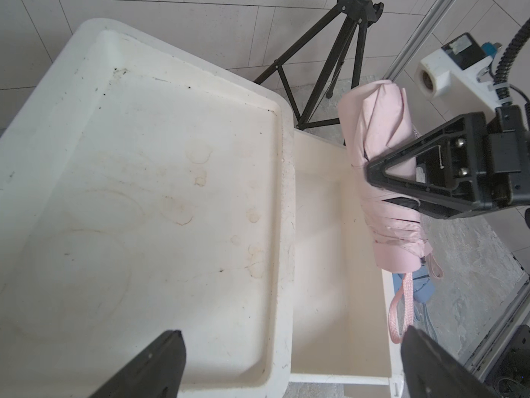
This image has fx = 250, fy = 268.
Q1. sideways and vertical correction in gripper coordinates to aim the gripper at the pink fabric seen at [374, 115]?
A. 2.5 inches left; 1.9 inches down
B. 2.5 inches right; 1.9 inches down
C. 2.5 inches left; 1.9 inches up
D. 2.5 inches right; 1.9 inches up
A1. D

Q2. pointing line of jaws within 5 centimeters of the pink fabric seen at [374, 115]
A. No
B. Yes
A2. A

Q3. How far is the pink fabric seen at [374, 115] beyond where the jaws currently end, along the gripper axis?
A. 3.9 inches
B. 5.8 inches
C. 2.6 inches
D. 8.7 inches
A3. B

